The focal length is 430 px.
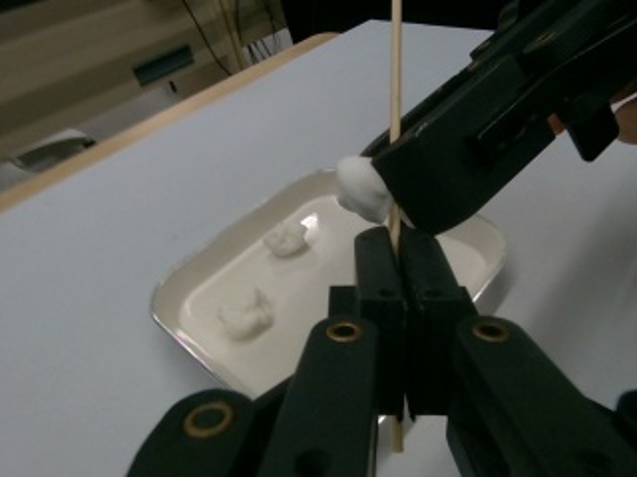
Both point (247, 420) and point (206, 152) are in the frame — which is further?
point (206, 152)

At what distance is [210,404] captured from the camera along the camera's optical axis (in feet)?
0.201

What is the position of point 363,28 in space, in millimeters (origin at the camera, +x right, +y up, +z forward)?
(63, 289, 591)

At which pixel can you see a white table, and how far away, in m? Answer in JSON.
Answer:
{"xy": [48, 328], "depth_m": 0.265}

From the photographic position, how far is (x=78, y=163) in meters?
0.462

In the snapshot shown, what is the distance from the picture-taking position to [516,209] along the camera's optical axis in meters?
0.260

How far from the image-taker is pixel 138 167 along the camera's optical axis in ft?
1.314

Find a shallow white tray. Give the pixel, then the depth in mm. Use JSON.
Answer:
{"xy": [186, 289], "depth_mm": 256}

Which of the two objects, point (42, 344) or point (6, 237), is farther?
point (6, 237)

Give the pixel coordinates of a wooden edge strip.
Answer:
(122, 142)

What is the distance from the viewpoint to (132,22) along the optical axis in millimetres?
1228

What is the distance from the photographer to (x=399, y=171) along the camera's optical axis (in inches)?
3.73

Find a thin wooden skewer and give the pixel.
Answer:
[395, 68]

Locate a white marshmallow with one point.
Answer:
(361,189)

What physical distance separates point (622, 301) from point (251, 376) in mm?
182

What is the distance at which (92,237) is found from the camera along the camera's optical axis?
1.080 feet

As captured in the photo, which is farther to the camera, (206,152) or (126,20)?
(126,20)

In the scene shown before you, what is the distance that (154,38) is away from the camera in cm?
127.1

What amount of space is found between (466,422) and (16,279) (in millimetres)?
333

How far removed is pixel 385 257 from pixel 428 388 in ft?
0.092

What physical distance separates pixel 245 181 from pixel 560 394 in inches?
12.30

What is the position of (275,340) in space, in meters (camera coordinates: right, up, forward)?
(-0.021, -0.052, 0.221)
